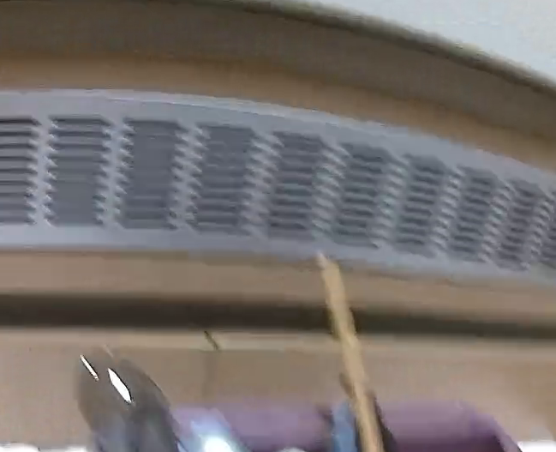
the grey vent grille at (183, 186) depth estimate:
10.2 inches
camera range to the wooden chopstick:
8.1 inches
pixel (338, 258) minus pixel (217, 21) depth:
1.9 inches
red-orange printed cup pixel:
No red-orange printed cup in view
